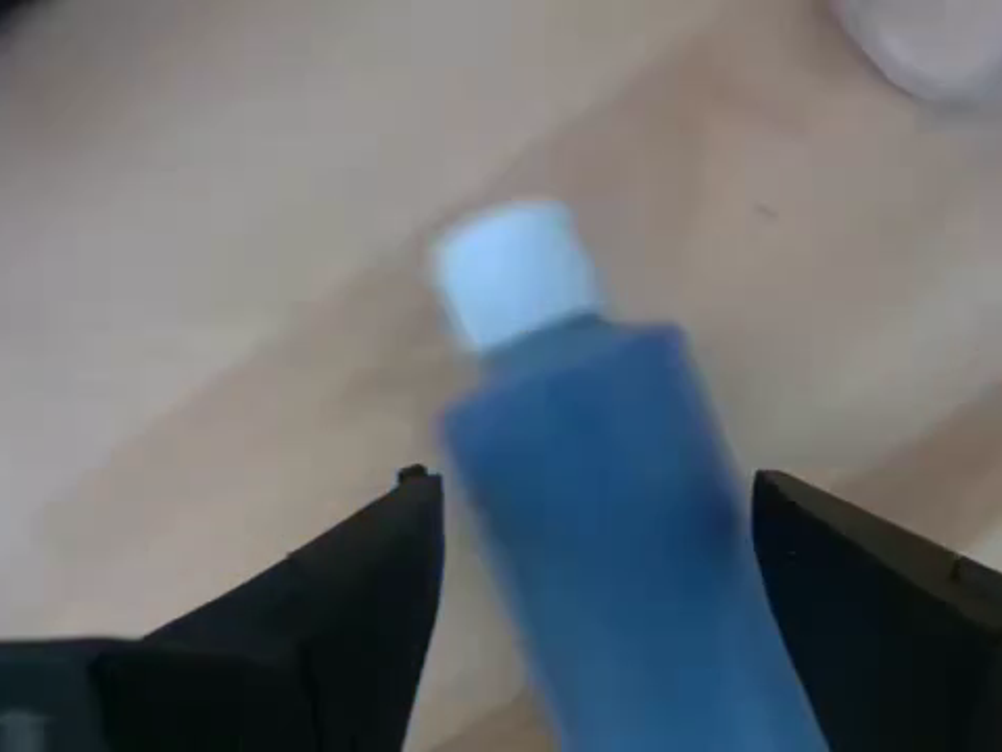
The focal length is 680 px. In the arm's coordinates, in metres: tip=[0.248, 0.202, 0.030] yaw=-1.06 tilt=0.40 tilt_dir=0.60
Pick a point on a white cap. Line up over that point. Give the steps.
White cap: at (514, 272)
Going straight down, the gripper lands at: (611, 500)
Gap right in the image: about -0.016 m
Gap up in the image: about 0.037 m
Image right, in the arm's axes = (cos(yaw), sin(yaw)) = (cos(-1.06), sin(-1.06)) = (0.489, -0.872)
Image up, in the arm's axes = (-sin(yaw), cos(yaw)) = (0.872, 0.489)
Move = gap right * image right + gap up * image up = -0.016 * (0.489, -0.872) + 0.037 * (0.872, 0.489) = (0.024, 0.032) m
Target = tip + move = (0.248, 0.202) + (0.024, 0.032) = (0.272, 0.234) m
Length of the move = sqrt(0.024^2 + 0.032^2) = 0.040 m
Lined up to begin with (within 0.02 m)? 0.040 >= 0.02, so no
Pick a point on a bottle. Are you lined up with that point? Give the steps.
Bottle: at (579, 437)
Going straight down, the gripper lands at: (611, 500)
Gap right in the image: about -0.004 m
Gap up in the image: about 0.011 m
Image right, in the arm's axes = (cos(yaw), sin(yaw)) = (cos(-1.06), sin(-1.06)) = (0.489, -0.872)
Image up, in the arm's axes = (-sin(yaw), cos(yaw)) = (0.872, 0.489)
Move = gap right * image right + gap up * image up = -0.004 * (0.489, -0.872) + 0.011 * (0.872, 0.489) = (0.008, 0.009) m
Target = tip + move = (0.248, 0.202) + (0.008, 0.009) = (0.256, 0.211) m
Length of the move = sqrt(0.008^2 + 0.009^2) = 0.012 m
Lined up (within 0.02 m)? 0.012 < 0.02, so yes
